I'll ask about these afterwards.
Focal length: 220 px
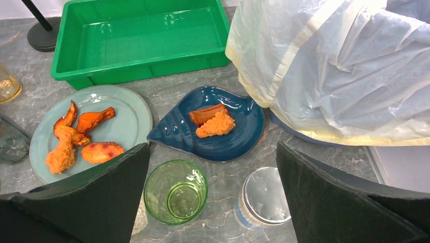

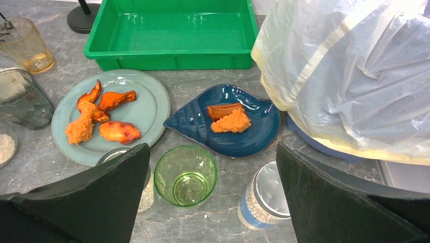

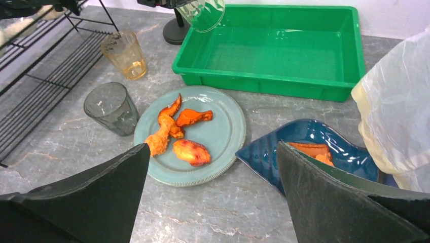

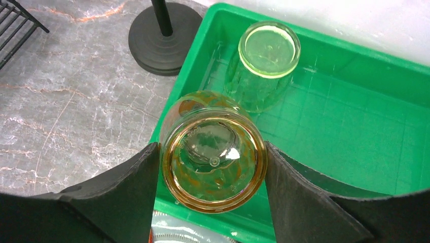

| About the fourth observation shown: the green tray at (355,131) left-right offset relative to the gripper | Right by 191 mm |
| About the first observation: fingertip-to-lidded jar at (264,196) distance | 108 mm |
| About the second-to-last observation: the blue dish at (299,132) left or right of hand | Right |
